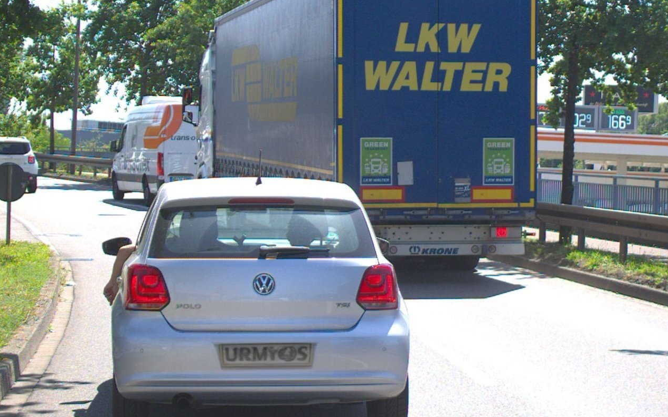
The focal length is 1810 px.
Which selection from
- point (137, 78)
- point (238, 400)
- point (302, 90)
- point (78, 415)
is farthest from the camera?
point (137, 78)

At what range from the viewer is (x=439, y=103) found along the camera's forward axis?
22.1 metres

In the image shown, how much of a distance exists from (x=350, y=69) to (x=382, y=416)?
12.3 metres

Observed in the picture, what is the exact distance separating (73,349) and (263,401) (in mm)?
5542

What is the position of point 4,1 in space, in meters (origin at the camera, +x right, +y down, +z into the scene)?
(-4.65, -2.90, 25.49)

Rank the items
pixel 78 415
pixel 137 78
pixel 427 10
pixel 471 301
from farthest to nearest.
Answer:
pixel 137 78 > pixel 427 10 > pixel 471 301 > pixel 78 415

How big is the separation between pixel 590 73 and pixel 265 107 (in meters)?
5.67

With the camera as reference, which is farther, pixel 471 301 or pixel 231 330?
pixel 471 301

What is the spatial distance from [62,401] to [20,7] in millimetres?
16521

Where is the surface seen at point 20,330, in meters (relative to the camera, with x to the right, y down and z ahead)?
(-2.46, 0.96, 14.20)

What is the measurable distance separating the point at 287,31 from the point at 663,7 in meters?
5.66

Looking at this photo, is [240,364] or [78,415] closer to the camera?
[240,364]

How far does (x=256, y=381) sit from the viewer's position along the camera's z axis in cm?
945

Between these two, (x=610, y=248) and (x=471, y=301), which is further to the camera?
(x=610, y=248)

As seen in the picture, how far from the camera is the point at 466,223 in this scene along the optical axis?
24.3m

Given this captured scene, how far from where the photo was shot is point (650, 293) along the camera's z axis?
20516mm

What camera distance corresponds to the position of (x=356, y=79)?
21969mm

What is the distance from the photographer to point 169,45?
63.8 meters

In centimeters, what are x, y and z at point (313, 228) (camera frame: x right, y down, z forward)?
(-11, 11, 1028)

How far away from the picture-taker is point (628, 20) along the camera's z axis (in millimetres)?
27100

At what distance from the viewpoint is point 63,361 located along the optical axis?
13.9 m

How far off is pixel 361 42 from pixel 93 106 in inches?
1868

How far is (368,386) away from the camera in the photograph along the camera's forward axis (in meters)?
9.49
